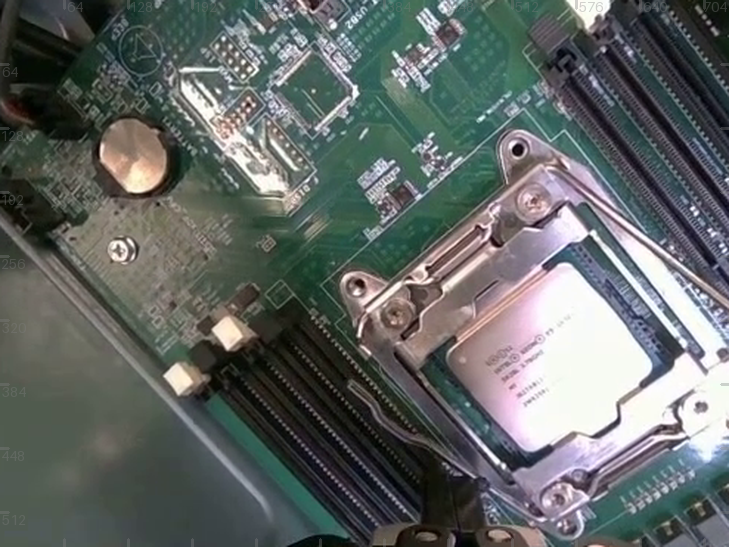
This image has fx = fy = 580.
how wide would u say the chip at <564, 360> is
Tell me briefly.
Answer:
That'd be about 43 mm.
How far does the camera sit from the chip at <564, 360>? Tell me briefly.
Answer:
It's 153 mm away.
